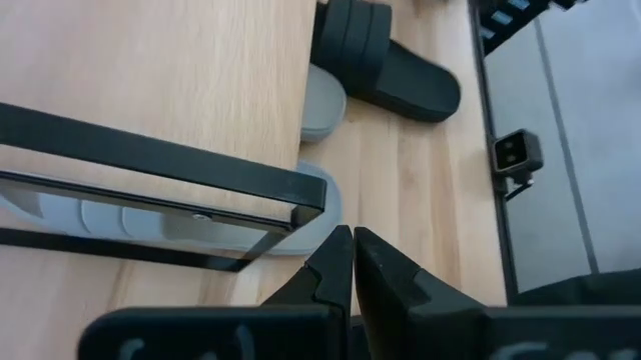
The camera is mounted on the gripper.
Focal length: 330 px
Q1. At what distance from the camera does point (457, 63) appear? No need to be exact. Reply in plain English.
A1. Roughly 456 mm from the viewpoint.

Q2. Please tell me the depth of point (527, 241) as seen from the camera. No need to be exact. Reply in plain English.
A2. About 1711 mm.

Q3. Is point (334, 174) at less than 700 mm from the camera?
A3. yes

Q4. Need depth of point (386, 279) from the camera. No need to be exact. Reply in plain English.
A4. Point (386, 279) sits about 69 mm away.

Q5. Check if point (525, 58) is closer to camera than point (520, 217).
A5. no

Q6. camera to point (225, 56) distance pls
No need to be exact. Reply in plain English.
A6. I'd say 147 mm.

